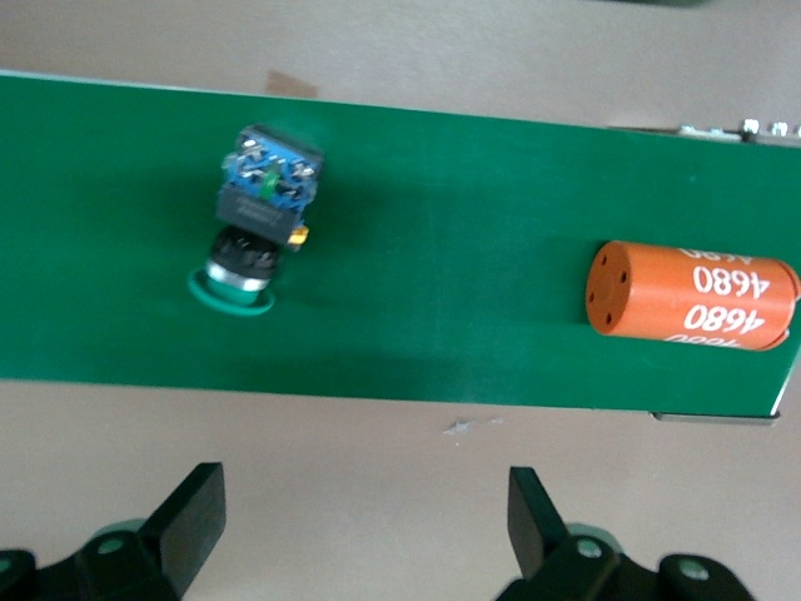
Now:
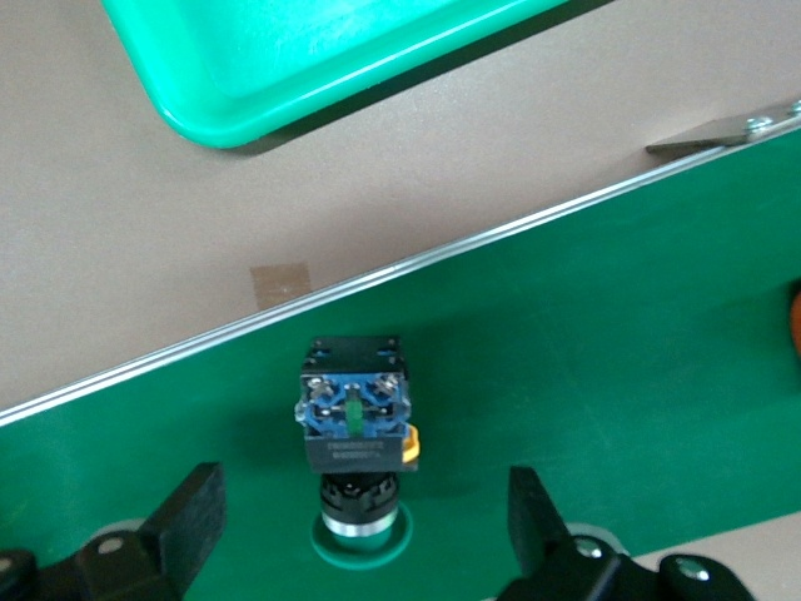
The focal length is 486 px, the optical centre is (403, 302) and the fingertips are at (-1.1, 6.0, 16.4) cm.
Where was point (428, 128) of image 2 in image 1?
[468, 28]
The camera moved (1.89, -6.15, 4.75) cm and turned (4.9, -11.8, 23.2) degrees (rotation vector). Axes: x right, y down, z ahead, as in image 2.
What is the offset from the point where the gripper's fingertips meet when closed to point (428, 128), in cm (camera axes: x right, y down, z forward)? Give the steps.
In image 1: (468, 28)
Lens distortion: small
Corrected for the turn = (468, 28) rotated by (-4.9, 11.8, -23.2) degrees = (460, 51)
Disparity in y = 51 − 128 = -77 px
Pixels from centre = 51 − 302 = -251 px
Depth = (focal length × move down − pixels from centre × move ahead) ÷ disparity = (486 × (-6.15) − (-251) × 4.75) ÷ (-77) = (-2988.9 − (-1192.25)) ÷ (-77) = -1796.65 ÷ (-77) = 23.3 cm
Right of the camera = (x − centre x) × depth ÷ focal length = (428 − 403) × 23.3 ÷ 486 = 1.2 cm
Down from the camera = (y − centre y) × depth ÷ focal length = (128 − 302) × 23.3 ÷ 486 = -8.3 cm
From the fingertips = (right, down, depth) − fingertips = (1.2, -8.3, 23.3) − (-1.1, 6.0, 16.4) = (2.3, -14.3, 6.9) cm
Between the fingers? no
